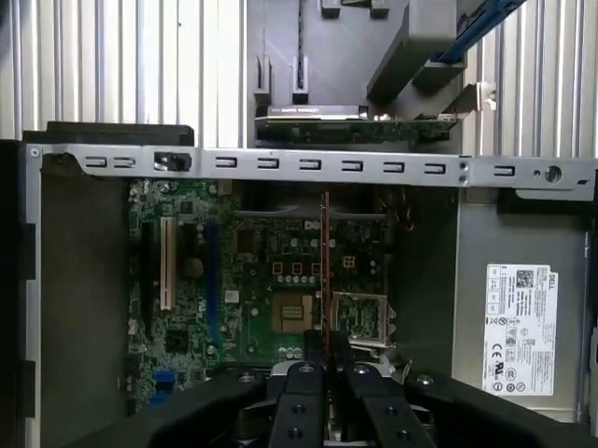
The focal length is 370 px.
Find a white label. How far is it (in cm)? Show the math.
Location: (519, 328)
Endpoints: (517, 395), (522, 264)
Size in the image = sqrt((522 - 517)**2 + (395 - 264)**2) = 131 px
Actual size ~ 7.8 cm
Depth = focal length * actual size / size in the image = 370 * 7.8 / 131 = 22.0 cm
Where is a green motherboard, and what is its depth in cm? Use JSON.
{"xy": [243, 280], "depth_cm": 35.4}
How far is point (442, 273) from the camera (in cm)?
23.2
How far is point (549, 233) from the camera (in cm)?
21.2
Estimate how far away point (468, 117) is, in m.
0.365
